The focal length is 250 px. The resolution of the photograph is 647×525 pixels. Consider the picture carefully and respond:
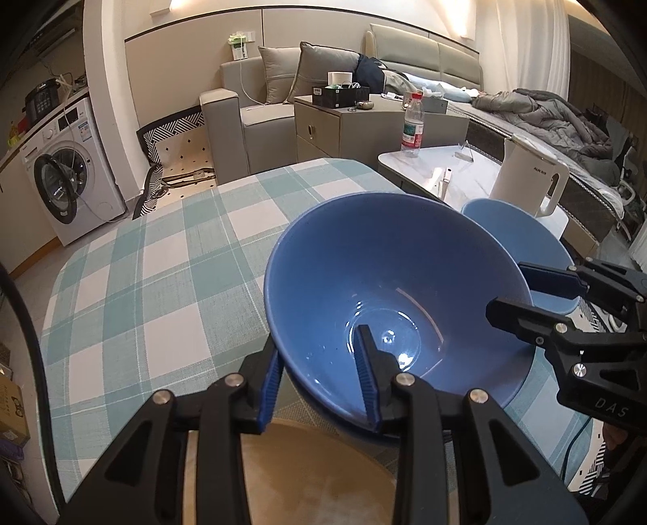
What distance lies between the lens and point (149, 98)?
3.783ft

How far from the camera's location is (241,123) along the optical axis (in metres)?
1.07

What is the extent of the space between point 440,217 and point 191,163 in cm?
194.3

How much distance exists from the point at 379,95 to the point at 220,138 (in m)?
0.83

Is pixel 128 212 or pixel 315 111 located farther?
pixel 128 212

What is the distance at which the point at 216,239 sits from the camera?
32.7cm

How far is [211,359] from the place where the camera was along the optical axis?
0.21 metres

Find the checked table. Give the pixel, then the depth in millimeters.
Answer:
(162,263), 296 millimeters

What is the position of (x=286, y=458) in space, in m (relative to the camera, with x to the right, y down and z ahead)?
(-0.025, 0.140, 0.142)

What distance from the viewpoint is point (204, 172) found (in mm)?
1467

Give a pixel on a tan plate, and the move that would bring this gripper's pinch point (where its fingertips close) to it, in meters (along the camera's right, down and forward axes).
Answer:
[303,473], offset (-0.013, 0.117, 0.006)

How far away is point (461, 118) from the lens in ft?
2.77

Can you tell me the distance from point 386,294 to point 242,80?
1.84 m

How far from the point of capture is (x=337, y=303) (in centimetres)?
18.1

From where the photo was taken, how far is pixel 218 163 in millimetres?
1154

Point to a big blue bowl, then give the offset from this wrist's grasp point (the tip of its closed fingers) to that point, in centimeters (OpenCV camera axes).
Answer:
(388, 283), offset (5.6, -2.2, 7.1)

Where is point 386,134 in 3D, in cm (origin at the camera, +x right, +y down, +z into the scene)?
(23.1, -47.4, 76.6)

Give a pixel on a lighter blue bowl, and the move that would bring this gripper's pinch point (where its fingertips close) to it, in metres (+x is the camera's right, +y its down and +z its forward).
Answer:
[522, 238], offset (0.259, -0.073, 0.109)

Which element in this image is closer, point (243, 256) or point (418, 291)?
point (418, 291)

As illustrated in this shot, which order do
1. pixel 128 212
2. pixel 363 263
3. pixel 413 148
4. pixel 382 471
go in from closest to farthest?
pixel 382 471
pixel 363 263
pixel 413 148
pixel 128 212

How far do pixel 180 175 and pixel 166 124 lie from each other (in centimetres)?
45.6
